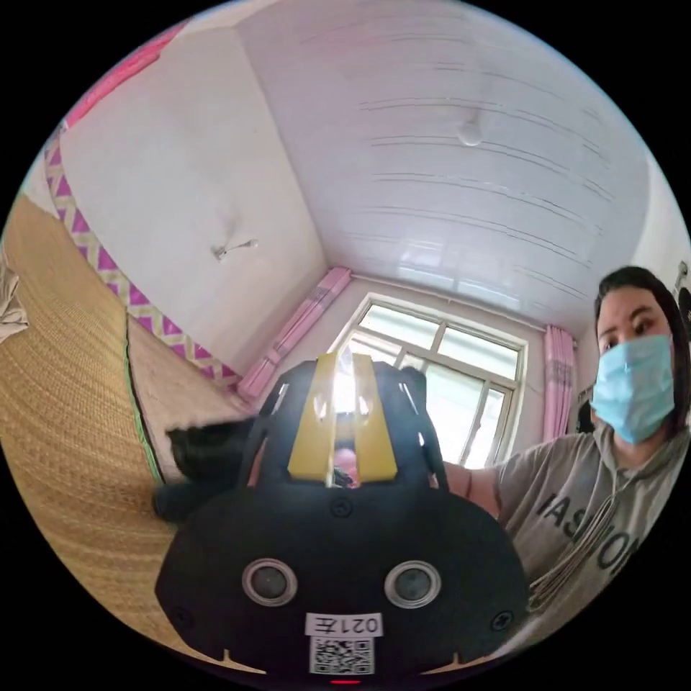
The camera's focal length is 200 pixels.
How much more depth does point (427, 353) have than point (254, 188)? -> 1.25 m
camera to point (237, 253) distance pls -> 2.46 m
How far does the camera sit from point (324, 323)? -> 3.81 m
